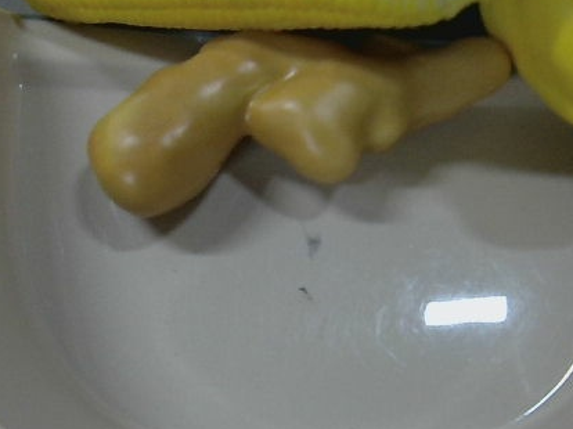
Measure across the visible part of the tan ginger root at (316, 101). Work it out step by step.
True size ≈ 13.2 cm
Endpoints: (89, 144), (509, 66)
Apparent size = √((509 − 89)² + (144 − 66)²) = 427 px
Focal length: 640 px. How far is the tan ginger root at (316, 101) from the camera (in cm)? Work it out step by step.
Distance = focal length × true size ÷ apparent size = 640 × 13.2 ÷ 427 = 19.8 cm
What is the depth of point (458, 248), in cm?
21.7
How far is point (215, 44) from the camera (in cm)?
19.4
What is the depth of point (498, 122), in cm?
22.2
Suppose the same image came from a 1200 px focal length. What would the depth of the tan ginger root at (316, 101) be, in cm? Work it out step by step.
Distance = focal length × true size ÷ apparent size = 1200 × 13.2 ÷ 427 = 37.1 cm
